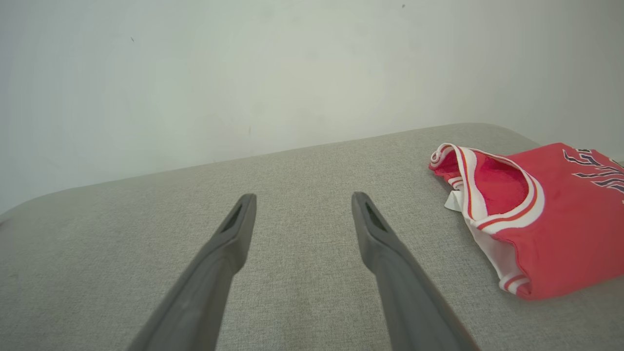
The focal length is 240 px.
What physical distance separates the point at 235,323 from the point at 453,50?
659 millimetres

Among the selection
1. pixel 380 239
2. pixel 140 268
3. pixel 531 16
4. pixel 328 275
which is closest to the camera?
pixel 380 239

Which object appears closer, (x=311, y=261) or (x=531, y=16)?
(x=311, y=261)

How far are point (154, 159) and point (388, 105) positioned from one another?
0.636m

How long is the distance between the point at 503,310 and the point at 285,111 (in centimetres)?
54.9

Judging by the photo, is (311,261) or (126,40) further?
(126,40)

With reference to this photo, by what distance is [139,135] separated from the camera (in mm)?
604

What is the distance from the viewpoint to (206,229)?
276mm

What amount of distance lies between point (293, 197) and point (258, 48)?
1.286 ft

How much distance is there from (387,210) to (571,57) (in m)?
0.689

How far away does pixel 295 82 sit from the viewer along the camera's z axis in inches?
21.58

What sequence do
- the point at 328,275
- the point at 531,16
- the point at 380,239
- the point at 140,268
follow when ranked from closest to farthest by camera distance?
the point at 380,239, the point at 328,275, the point at 140,268, the point at 531,16

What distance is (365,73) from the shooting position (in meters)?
0.543

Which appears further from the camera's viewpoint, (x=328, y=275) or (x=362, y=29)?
(x=362, y=29)

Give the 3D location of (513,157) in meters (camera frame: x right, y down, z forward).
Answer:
(0.227, -0.039, 0.260)

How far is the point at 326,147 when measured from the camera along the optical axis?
17.24 inches

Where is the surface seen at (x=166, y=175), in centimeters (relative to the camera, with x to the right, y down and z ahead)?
(-27.2, -3.2, 43.7)

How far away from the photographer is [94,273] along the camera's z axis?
24.7 cm

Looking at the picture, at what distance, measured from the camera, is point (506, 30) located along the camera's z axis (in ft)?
1.631

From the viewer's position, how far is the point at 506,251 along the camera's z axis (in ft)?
0.561

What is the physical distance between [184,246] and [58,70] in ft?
2.028

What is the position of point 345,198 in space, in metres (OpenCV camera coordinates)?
(0.040, 0.006, 0.283)

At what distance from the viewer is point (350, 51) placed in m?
0.517
